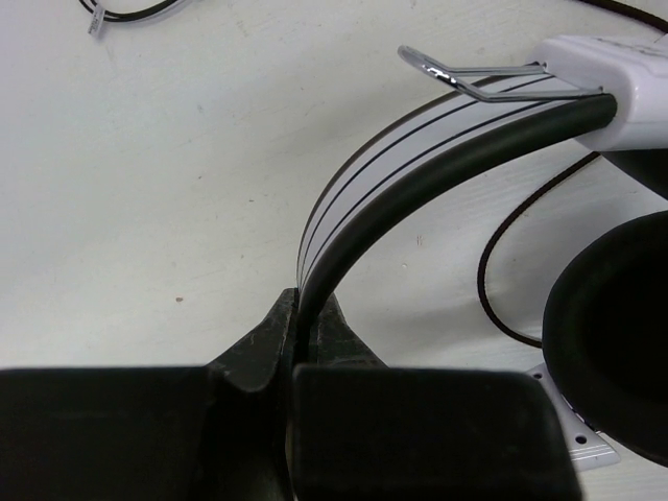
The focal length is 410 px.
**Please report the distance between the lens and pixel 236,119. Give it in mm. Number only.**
302

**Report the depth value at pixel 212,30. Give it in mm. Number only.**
299

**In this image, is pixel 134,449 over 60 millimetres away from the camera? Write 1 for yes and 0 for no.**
0

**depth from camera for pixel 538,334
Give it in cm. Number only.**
25.8

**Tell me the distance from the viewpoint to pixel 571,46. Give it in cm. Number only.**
9.5

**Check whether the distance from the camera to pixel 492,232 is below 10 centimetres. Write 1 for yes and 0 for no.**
0

